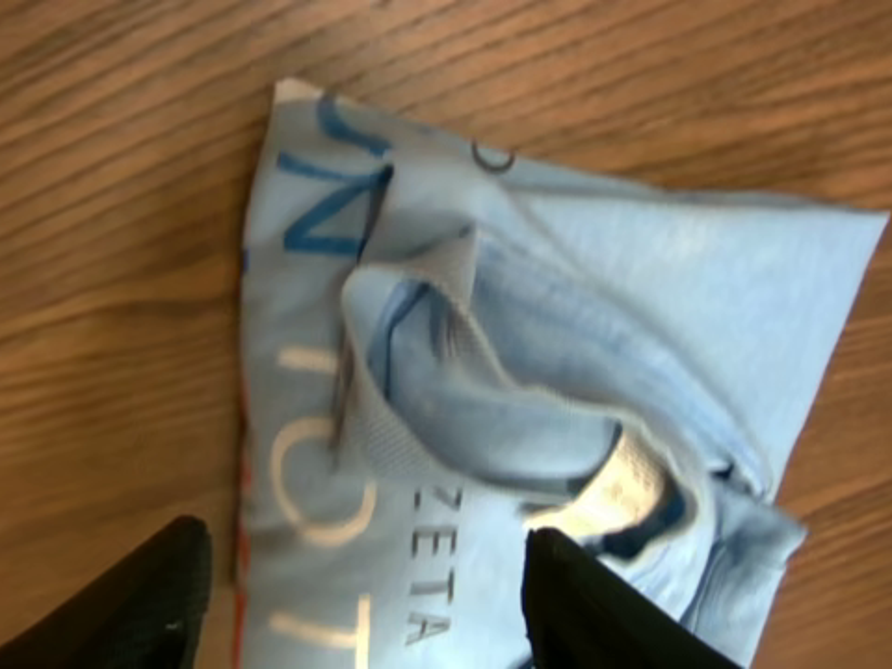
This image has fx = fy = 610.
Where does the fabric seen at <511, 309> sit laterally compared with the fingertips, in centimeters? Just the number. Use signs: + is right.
4.1
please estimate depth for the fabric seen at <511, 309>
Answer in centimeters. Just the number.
17.5
